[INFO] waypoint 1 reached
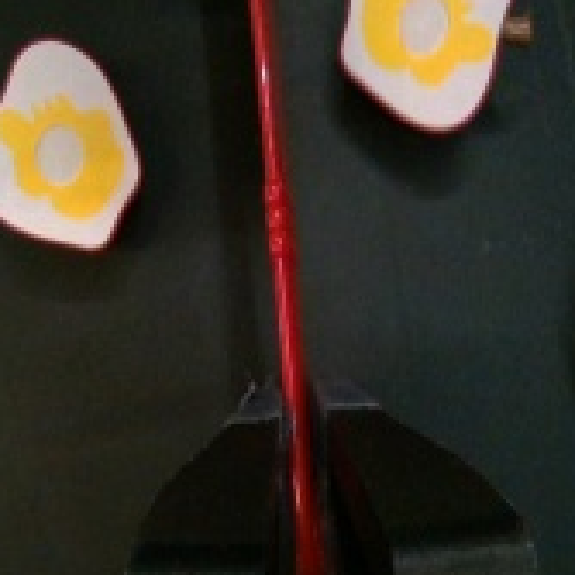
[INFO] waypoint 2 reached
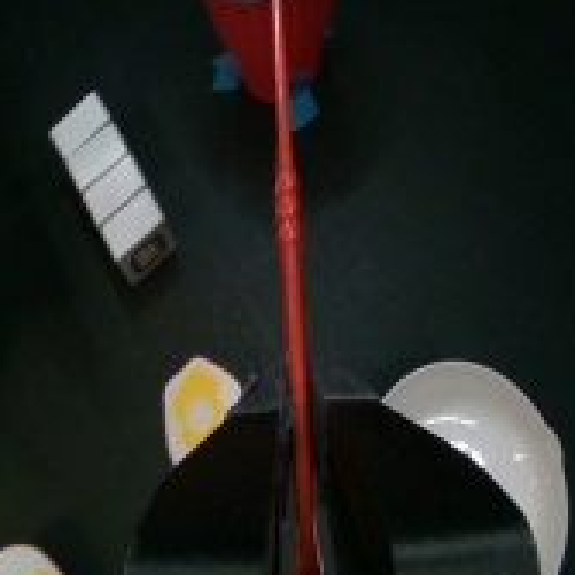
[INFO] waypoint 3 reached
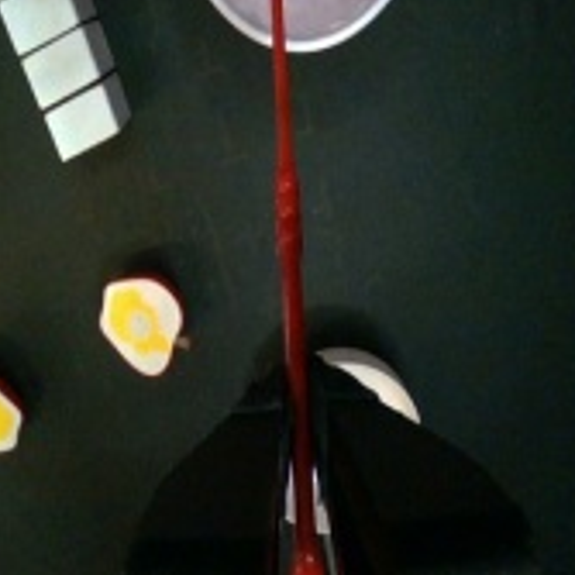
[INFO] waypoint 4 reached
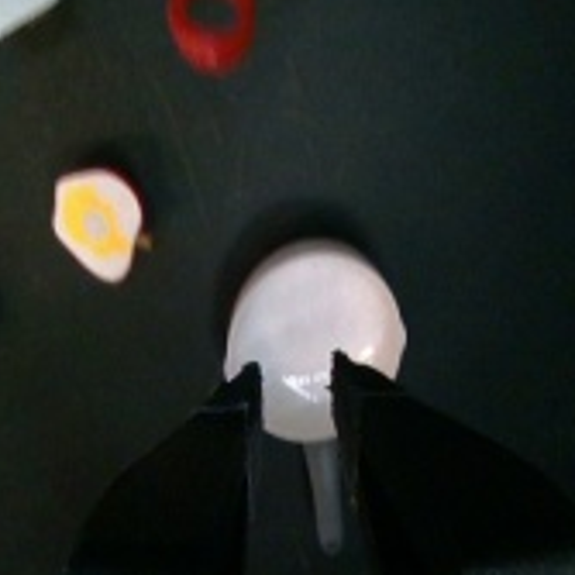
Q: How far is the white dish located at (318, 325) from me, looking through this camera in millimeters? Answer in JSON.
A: {"answer_mm": 363}
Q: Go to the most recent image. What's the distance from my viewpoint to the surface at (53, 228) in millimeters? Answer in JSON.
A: {"answer_mm": 344}
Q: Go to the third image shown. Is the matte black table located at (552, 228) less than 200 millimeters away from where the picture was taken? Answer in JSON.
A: {"answer": false}
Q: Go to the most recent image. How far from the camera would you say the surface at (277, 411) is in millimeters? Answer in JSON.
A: {"answer_mm": 382}
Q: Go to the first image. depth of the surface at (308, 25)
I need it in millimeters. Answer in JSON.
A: {"answer_mm": 212}
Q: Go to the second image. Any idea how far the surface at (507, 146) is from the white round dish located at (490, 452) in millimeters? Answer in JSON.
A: {"answer_mm": 162}
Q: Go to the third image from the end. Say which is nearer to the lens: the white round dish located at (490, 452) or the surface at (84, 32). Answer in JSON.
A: {"answer": "white round dish located at (490, 452)"}
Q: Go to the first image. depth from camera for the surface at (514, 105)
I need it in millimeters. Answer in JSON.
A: {"answer_mm": 202}
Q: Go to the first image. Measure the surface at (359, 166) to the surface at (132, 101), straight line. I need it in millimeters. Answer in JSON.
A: {"answer_mm": 91}
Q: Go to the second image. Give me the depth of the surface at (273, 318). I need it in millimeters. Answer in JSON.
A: {"answer_mm": 356}
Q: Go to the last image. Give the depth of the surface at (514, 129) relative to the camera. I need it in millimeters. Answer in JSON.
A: {"answer_mm": 352}
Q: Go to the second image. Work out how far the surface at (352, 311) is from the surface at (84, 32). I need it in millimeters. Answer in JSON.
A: {"answer_mm": 268}
